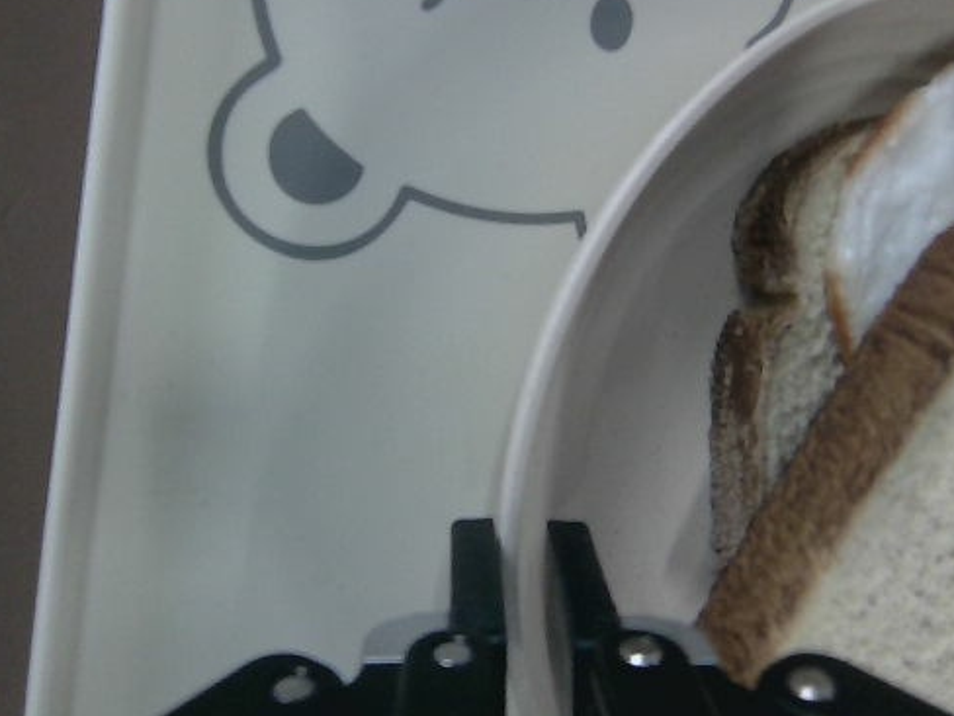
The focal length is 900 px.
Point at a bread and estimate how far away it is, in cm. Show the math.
Location: (779, 360)
Edge pixels: (759, 502), (805, 139)
Apparent span = √((805 - 759)² + (502 - 139)²) = 366 px
True span ≈ 6.9 cm
Distance from the camera = focal length · true span / apparent span = 900 · 6.9 / 366 = 17.0 cm
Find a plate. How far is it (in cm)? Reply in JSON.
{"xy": [608, 452], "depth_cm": 17.4}
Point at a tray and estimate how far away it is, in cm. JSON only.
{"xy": [409, 12], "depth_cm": 15.9}
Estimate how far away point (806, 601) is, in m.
0.152
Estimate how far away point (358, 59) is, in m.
0.157
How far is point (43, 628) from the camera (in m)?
0.153
